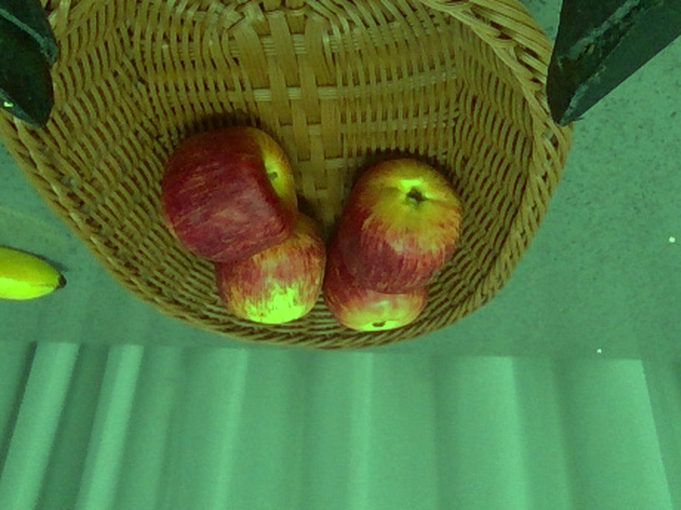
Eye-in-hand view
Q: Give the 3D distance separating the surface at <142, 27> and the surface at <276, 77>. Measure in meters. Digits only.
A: 0.064
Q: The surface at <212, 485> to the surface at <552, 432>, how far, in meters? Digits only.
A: 0.377
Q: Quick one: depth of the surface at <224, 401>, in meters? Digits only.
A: 0.660
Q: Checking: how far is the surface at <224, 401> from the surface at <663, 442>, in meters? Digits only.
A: 0.487
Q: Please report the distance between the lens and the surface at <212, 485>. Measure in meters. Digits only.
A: 0.613
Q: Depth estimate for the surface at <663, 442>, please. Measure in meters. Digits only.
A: 0.639
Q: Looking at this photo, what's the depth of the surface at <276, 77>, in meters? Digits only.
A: 0.287
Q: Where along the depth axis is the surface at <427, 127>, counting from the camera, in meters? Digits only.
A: 0.312
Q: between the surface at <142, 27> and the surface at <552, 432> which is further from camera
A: surface at <552, 432>
